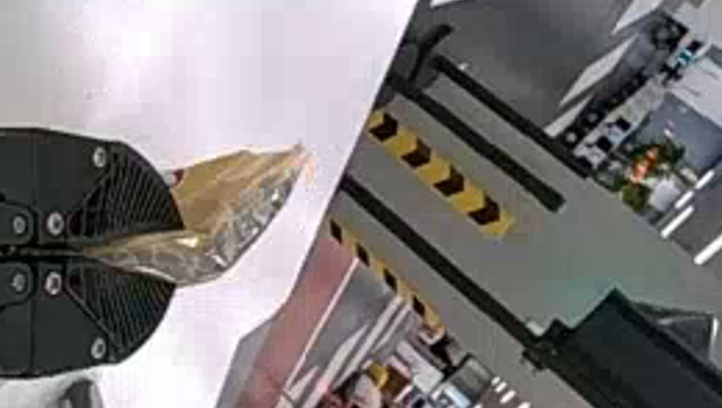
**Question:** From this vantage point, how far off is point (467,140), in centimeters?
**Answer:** About 237.8 cm.

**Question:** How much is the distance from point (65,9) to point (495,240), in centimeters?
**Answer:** 234.4 cm or so.

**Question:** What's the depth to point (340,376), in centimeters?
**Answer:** About 804.2 cm.

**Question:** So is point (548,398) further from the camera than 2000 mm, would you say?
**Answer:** Yes.

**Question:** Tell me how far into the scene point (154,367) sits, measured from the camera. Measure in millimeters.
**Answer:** Estimated at 654 mm.

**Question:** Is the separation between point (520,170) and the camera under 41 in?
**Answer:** No.

